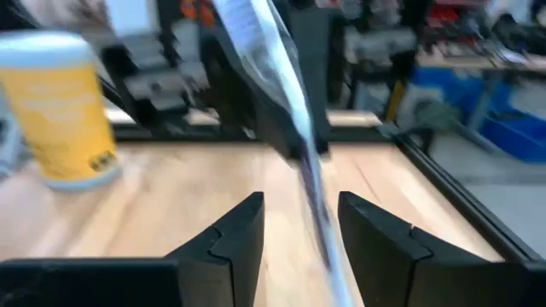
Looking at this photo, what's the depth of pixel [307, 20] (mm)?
135 millimetres

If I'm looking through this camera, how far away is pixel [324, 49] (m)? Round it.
0.13 metres

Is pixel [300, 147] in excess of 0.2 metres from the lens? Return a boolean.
false

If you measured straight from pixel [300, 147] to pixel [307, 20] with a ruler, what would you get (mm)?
71 millimetres

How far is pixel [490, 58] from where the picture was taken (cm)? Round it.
213 centimetres

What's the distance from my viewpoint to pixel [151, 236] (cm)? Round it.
35 centimetres

